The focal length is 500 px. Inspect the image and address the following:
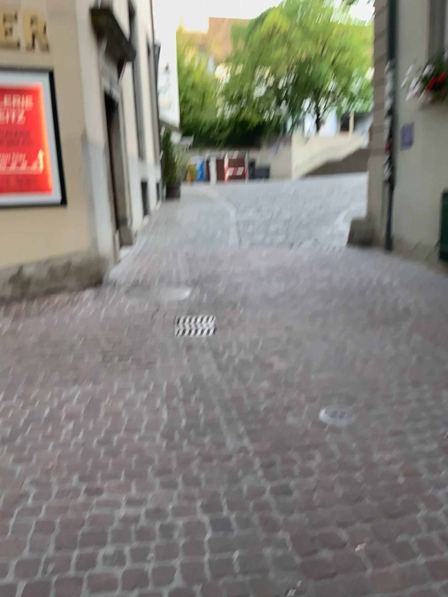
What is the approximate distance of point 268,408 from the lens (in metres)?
2.99

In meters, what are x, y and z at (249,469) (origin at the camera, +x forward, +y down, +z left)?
(2.40, 0.82, -0.12)

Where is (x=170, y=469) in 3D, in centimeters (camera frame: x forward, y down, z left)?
(239, 82, 26)

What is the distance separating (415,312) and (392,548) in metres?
3.02

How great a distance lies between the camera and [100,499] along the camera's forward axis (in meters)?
2.16

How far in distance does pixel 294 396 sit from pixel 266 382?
0.88 feet

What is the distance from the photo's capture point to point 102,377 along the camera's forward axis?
3.42 metres

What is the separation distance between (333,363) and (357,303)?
4.94 ft

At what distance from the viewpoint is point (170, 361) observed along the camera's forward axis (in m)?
3.72

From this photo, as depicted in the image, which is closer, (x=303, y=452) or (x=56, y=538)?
(x=56, y=538)

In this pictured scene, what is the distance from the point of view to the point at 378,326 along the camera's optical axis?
14.0ft

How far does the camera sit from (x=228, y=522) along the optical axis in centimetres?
204

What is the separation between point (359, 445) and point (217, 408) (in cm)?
86

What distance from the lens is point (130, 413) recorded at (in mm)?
2930

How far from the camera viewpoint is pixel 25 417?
2852mm

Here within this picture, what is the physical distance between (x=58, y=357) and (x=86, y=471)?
1.62 metres

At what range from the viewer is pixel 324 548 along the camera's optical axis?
1910 mm

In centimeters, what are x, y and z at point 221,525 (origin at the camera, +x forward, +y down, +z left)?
(203, 92, 1)

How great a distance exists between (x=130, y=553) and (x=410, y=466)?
134cm
